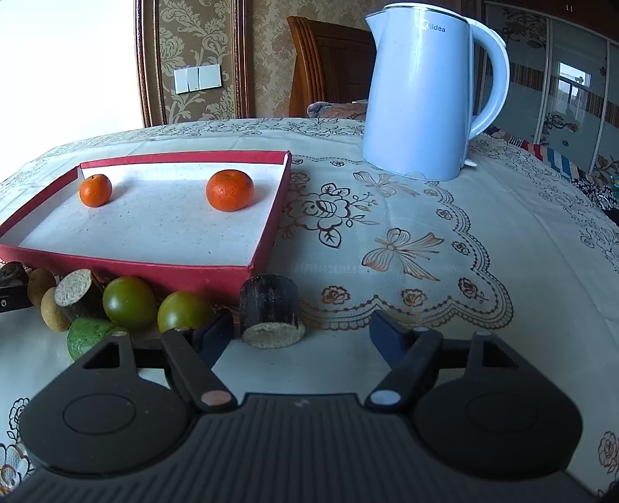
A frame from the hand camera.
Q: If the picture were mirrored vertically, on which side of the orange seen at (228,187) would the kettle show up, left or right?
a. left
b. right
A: b.
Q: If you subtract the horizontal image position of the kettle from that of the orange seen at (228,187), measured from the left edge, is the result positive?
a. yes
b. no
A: b.
